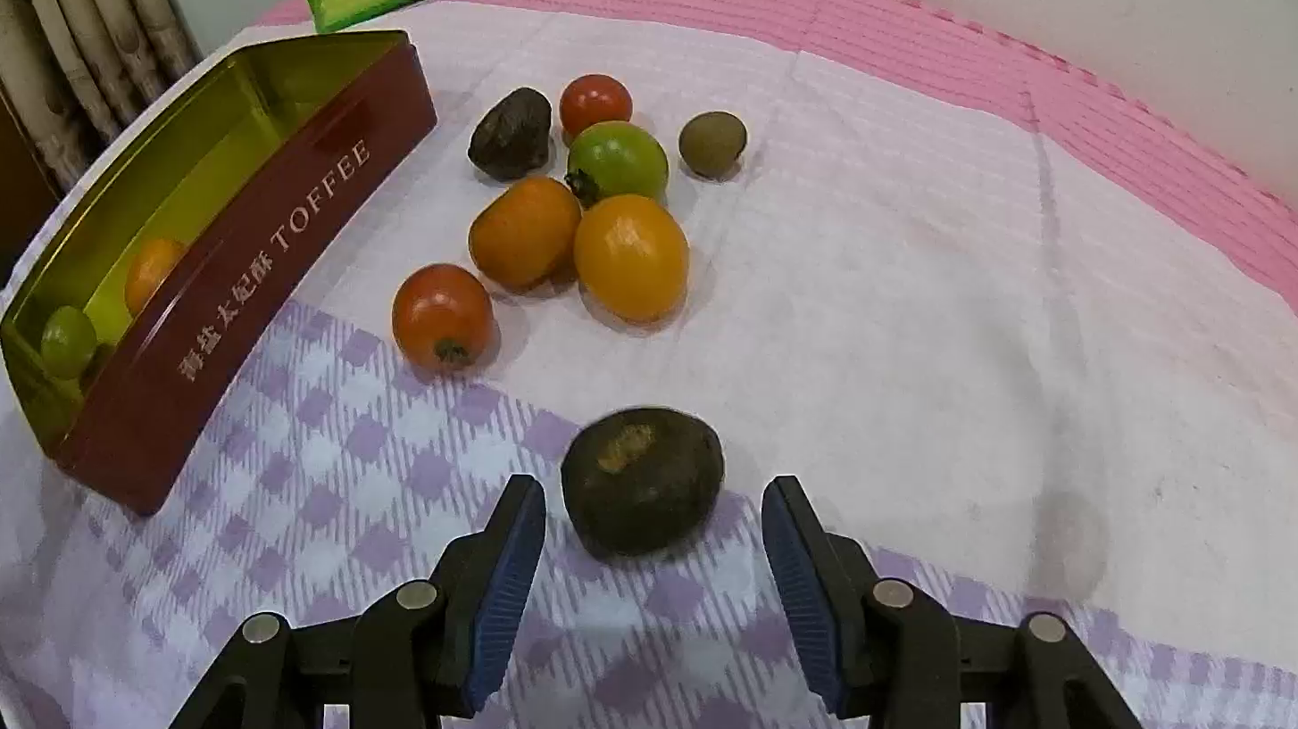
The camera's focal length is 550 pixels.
If the box drawn around the dark brown fruit located at (641, 495) is expanded until it covers the red tomato located at (440, 317) too, which vertical edge of the box stays where it was, the left or right one?

right

Would moving the dark brown fruit located at (641, 495) a bit to the left, as the camera sees it, bring it sideways closer to the red tomato located at (440, 317)?

yes

